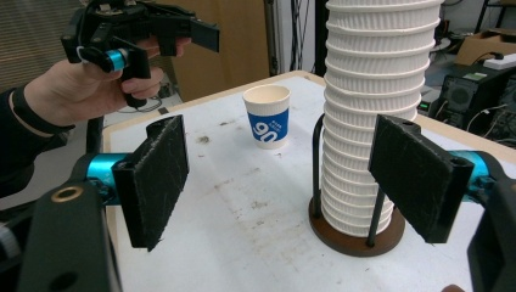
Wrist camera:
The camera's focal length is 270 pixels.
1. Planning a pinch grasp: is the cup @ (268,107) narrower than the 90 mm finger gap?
Yes
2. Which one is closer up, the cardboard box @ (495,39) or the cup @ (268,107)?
Closer: the cup
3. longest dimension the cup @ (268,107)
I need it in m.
0.110 m or so.
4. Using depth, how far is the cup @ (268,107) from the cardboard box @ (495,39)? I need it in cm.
They're about 274.2 cm apart.
